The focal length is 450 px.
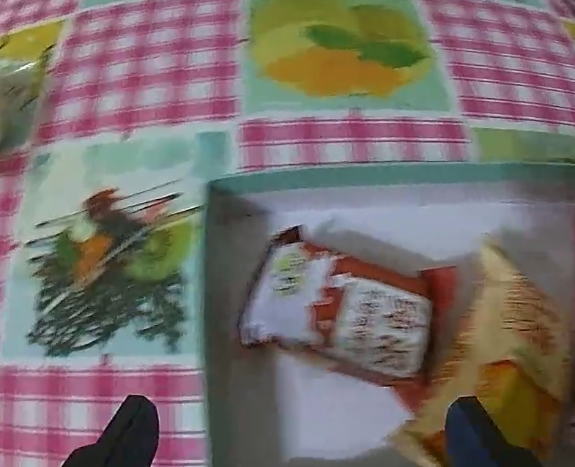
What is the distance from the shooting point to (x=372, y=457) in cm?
16.0

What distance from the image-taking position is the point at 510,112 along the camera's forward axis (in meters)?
0.240

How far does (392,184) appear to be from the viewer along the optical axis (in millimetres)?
197

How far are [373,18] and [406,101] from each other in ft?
0.245

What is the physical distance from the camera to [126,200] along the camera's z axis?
21.6 cm

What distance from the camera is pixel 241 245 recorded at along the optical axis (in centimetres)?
19.9

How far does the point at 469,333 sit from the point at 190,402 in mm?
114

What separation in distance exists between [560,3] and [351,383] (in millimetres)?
360

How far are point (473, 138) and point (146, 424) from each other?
21.8cm

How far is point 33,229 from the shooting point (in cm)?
21.0

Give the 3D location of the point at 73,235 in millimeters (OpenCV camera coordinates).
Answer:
(-107, -1, 208)

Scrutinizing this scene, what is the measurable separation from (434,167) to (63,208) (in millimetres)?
184

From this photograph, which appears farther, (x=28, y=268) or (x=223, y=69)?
(x=223, y=69)

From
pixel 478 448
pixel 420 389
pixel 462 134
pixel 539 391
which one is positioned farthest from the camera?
pixel 462 134

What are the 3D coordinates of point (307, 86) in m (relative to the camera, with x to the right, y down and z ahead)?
(0.011, -0.083, 0.243)

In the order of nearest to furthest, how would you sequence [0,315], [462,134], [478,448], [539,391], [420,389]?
[478,448] < [539,391] < [420,389] < [0,315] < [462,134]

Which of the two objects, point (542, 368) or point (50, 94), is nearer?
point (542, 368)

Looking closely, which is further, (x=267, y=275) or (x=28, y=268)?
(x=28, y=268)

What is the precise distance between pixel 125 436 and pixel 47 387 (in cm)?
12.7

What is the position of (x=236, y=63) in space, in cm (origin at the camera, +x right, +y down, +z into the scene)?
(-3.0, -10.1, 25.1)

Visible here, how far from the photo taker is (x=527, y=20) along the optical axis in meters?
0.282

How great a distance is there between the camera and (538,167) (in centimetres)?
19.3

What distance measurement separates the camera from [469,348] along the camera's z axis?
14.6 cm
